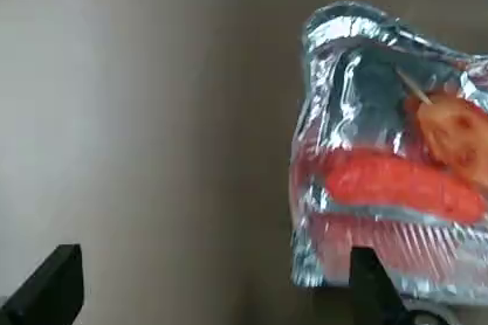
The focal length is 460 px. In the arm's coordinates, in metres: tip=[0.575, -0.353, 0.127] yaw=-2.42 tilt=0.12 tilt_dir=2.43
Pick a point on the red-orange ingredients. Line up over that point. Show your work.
Red-orange ingredients: pixel (487, 168)
Where the gripper would land: (229, 136)
Error right in the picture ≈ 0.136 m
Error up in the picture ≈ -0.004 m
Picture right, in the arm's axes = (cos(yaw), sin(yaw)) = (cos(-2.42), sin(-2.42)) = (-0.751, -0.661)
Picture up, in the arm's axes = (-sin(yaw), cos(yaw)) = (0.661, -0.751)
Move = error right × picture right + error up × picture up = 0.136 × (-0.751, -0.661) + (-0.004) × (0.661, -0.751) = (-0.105, -0.087) m
Target = tip + move = (0.575, -0.353) + (-0.105, -0.087) = (0.470, -0.440) m
Length of the move = √((-0.105)² + (-0.087)²) = 0.136 m
Lined up before the move (within 0.02 m)? 0.136 ≥ 0.02, so no
